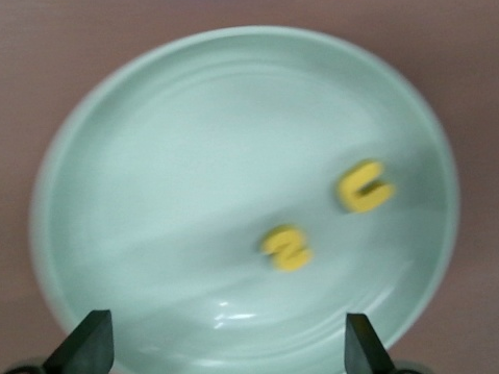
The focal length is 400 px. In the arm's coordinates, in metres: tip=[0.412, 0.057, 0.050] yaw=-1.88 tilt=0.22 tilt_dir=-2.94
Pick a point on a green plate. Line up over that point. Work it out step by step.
Green plate: pixel (131, 184)
Going straight down, the gripper lands at: (226, 255)
Gap right in the picture ≈ -0.044 m
Gap up in the picture ≈ 0.043 m
Picture right, in the arm's axes = (cos(yaw), sin(yaw)) = (cos(-1.88), sin(-1.88)) = (-0.304, -0.953)
Picture up, in the arm's axes = (-sin(yaw), cos(yaw)) = (0.953, -0.304)
Move = gap right × picture right + gap up × picture up = -0.044 × (-0.304, -0.953) + 0.043 × (0.953, -0.304) = (0.054, 0.029) m
New position = tip + move = (0.412, 0.057) + (0.054, 0.029) = (0.466, 0.086) m
Length of the move = √(0.054² + 0.029²) = 0.061 m
Lined up before the move (within 0.02 m)? 0.061 ≥ 0.02, so no
